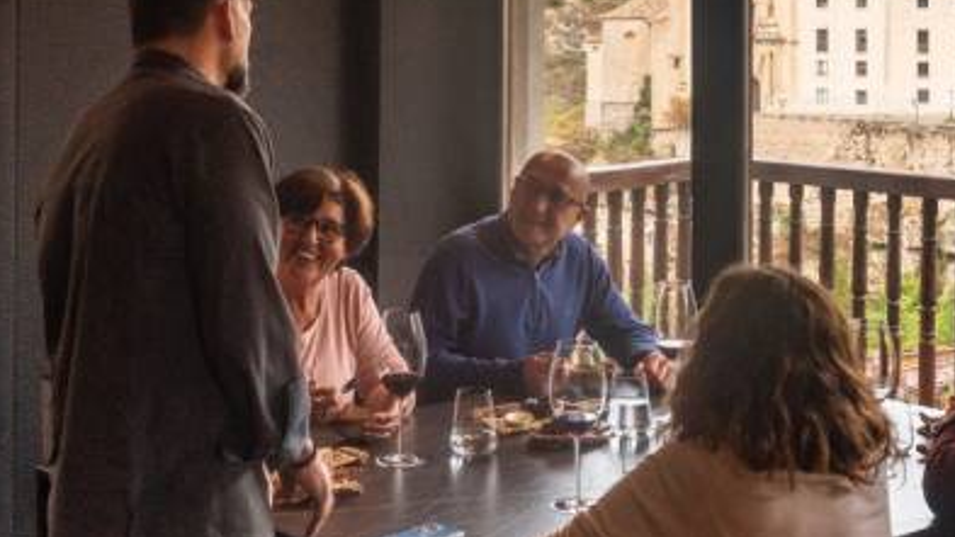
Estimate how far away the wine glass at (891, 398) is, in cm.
292.8
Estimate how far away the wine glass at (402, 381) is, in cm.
298.4
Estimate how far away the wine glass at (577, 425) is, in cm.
275.6
